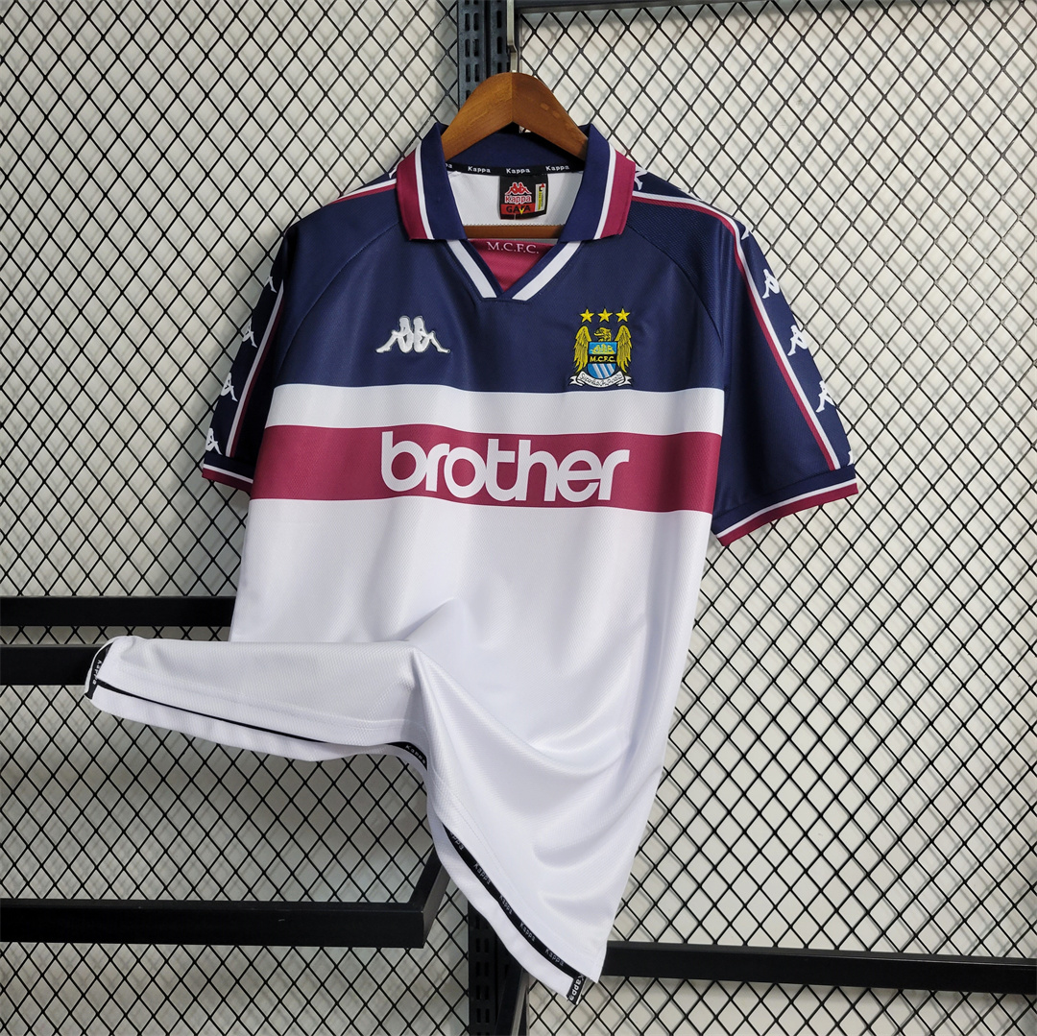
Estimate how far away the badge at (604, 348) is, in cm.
98.0
